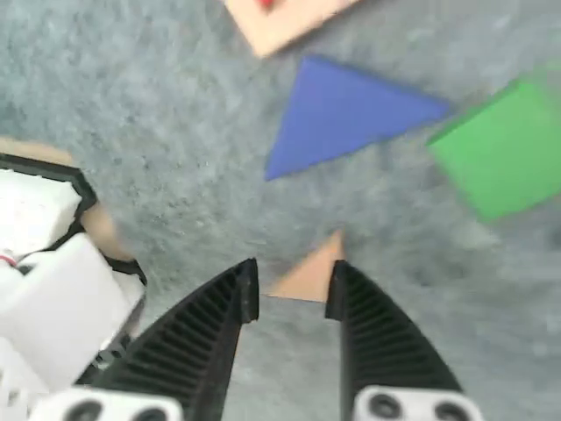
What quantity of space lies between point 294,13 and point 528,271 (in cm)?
13.1

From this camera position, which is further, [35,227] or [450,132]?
[35,227]

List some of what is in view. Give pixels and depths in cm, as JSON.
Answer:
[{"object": "blue triangle", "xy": [347, 114], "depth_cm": 13.7}, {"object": "small tan triangle", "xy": [314, 271], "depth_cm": 17.4}]

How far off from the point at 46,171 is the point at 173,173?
59mm

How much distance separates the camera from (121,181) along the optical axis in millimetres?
175

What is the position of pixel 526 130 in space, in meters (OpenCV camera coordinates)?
(0.079, -0.024, 0.126)

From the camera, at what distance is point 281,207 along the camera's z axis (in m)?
0.165

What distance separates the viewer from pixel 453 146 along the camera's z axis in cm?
13.3

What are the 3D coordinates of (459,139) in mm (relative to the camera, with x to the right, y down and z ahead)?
(60, -22, 132)

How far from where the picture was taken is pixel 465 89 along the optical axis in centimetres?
12.9

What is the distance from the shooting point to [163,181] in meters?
0.171

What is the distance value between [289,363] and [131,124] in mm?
144

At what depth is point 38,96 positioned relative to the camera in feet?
0.532

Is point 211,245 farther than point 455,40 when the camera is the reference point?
Yes

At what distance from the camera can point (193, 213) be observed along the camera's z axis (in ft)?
0.578

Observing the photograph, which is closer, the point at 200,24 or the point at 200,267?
the point at 200,24

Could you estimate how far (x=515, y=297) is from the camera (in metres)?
0.164

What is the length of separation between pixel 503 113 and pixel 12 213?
19.5 cm
